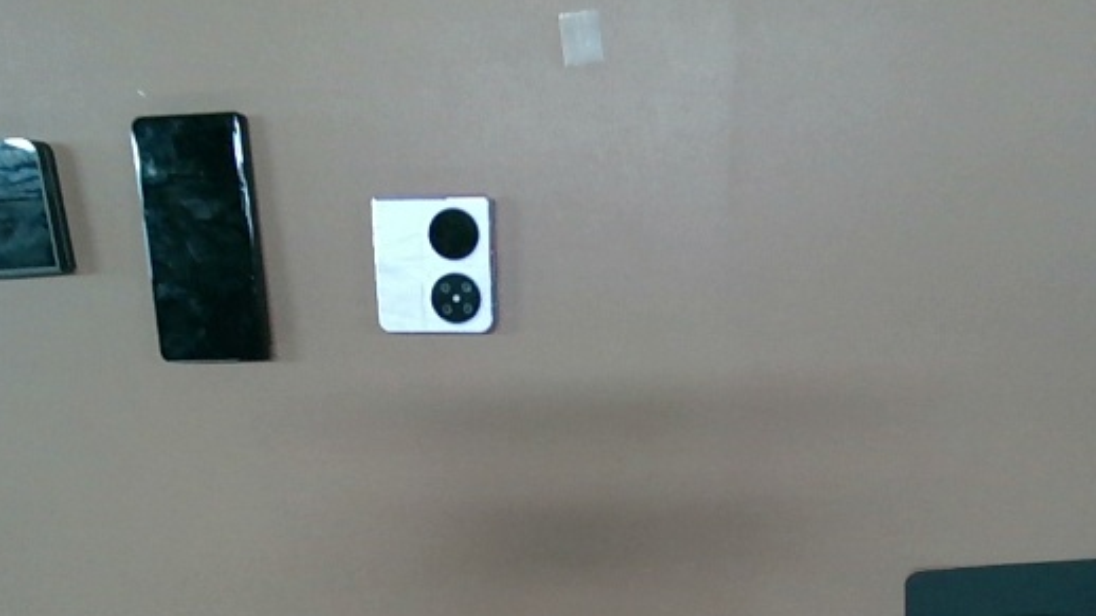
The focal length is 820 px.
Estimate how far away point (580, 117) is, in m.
0.502
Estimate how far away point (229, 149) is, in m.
0.512
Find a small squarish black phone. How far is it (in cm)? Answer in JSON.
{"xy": [1, 212], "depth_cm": 52.2}
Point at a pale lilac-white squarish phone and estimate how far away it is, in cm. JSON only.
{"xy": [432, 265], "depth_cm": 51.8}
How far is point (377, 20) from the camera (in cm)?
49.5
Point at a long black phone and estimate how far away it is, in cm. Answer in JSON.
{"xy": [202, 233], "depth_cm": 52.5}
